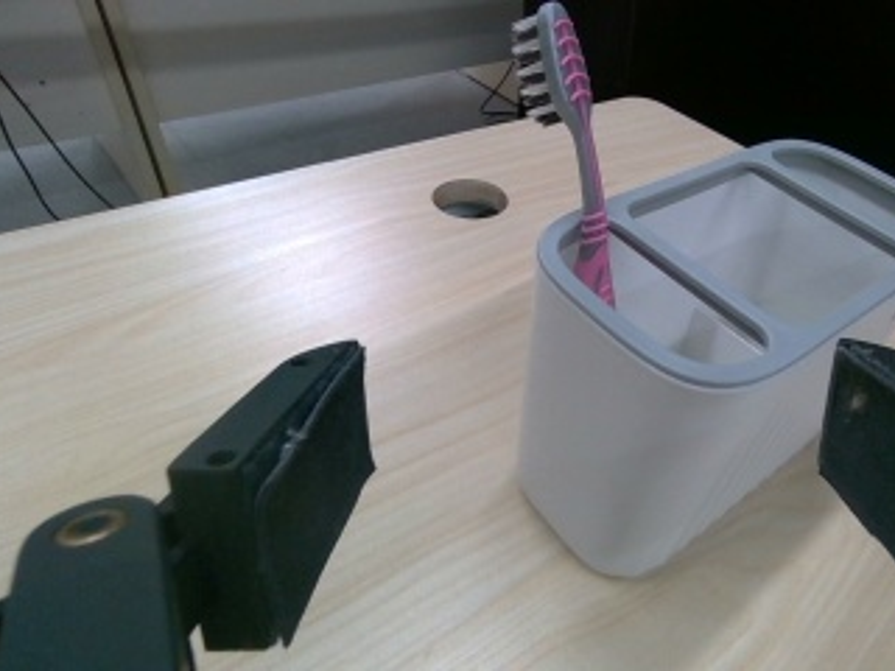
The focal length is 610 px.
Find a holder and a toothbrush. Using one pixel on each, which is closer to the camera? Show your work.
Holder: pixel (695, 378), depth ≈ 13.9 cm
Toothbrush: pixel (588, 160), depth ≈ 17.0 cm
Compare the depths: 13.9 < 17.0
Closer: holder
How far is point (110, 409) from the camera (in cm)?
24.6
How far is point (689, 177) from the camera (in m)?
0.211
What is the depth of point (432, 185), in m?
0.404
